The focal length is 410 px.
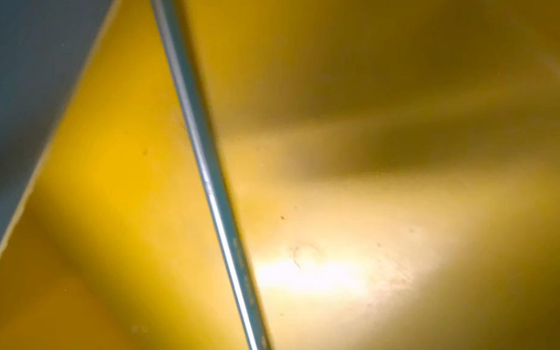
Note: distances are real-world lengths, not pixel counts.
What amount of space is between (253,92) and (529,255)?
87 mm

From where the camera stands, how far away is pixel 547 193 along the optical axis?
12.1 centimetres

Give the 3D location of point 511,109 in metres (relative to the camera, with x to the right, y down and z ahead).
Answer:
(0.056, -0.016, 0.117)

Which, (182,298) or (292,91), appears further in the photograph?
(182,298)

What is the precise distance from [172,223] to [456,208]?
0.095 metres

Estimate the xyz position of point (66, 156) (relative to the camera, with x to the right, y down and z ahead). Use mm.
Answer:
(-93, -8, 162)

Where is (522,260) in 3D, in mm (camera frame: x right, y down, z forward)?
(63, 21, 127)

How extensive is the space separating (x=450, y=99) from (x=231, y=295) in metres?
0.096

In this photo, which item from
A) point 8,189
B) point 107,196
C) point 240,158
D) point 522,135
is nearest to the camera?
point 8,189

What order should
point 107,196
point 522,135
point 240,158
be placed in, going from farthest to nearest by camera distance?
point 107,196 → point 240,158 → point 522,135

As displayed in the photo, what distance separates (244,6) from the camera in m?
0.126

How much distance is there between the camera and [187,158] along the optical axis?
14.6 centimetres

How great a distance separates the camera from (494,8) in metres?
0.112

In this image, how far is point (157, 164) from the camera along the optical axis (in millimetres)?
150

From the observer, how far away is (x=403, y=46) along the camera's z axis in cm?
11.9

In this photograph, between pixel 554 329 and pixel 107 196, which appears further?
pixel 107 196

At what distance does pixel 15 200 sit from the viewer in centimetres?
7.0

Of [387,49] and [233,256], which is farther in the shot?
[233,256]

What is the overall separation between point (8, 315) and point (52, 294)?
0.020 m

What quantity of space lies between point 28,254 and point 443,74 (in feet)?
0.541

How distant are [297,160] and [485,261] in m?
0.058

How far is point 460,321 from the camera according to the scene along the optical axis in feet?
0.448

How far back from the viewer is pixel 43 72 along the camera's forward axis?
5.5cm
